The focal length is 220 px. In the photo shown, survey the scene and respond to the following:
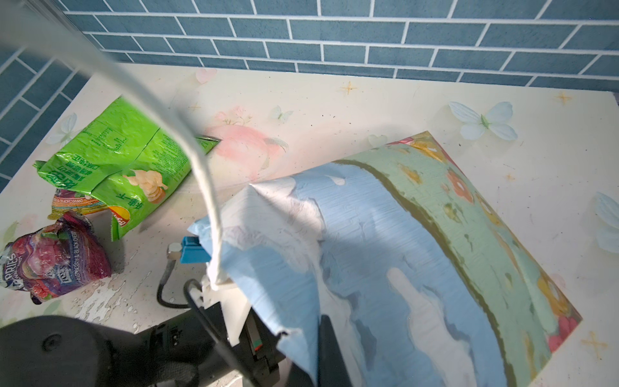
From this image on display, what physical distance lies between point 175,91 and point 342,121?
15.61 inches

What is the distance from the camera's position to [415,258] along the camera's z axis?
14.7 cm

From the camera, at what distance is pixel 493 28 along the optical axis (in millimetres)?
360

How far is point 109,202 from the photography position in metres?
0.282

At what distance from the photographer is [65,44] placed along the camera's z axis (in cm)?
6.1

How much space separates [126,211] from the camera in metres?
0.297

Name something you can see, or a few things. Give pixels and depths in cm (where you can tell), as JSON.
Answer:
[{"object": "paper bag", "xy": [401, 251], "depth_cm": 14.7}, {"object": "cord handle", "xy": [201, 168]}]

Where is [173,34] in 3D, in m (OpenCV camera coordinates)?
(-0.319, -0.355, 0.490)

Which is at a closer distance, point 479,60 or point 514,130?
point 514,130

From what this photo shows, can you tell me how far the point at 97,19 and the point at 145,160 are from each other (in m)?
0.450

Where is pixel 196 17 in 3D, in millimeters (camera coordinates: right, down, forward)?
(-243, -357, 448)

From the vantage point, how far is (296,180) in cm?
15.4

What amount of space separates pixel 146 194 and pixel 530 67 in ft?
2.223

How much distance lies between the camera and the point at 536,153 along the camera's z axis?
1.170ft

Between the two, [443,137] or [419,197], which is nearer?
[419,197]

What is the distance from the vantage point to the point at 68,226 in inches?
12.30

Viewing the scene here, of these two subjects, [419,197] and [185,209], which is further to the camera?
[185,209]

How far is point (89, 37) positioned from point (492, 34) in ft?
2.907
